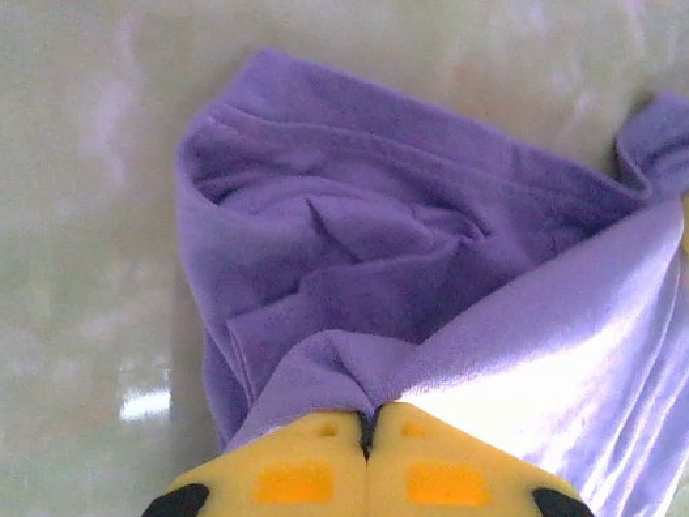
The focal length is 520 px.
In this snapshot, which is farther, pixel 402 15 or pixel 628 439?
pixel 628 439

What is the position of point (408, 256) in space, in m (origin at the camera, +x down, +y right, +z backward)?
(-0.001, 0.020, -0.158)

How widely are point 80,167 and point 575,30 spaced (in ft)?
0.503

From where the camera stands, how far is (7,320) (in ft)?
0.439

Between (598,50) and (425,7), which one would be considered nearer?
(425,7)

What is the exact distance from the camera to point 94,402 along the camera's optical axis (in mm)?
151

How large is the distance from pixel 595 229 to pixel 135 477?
0.179 m

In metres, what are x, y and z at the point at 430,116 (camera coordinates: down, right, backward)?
(-0.042, 0.026, -0.151)

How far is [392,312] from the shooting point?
16.2cm

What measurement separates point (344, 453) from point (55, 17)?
0.361ft

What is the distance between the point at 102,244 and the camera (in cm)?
13.5

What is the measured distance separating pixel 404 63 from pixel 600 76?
0.077 meters

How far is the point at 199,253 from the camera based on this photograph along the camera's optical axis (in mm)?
139

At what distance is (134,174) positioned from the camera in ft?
0.430

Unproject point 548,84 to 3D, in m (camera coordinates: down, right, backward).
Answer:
(-0.058, 0.068, -0.165)

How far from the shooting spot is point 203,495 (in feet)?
0.209

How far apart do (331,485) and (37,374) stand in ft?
0.362

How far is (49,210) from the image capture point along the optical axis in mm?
127

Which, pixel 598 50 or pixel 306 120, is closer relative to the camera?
pixel 306 120

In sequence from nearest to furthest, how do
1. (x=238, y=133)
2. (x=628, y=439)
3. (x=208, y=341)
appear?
(x=238, y=133) → (x=208, y=341) → (x=628, y=439)

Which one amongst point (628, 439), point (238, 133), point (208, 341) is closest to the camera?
point (238, 133)

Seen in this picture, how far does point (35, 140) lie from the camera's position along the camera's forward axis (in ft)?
0.395
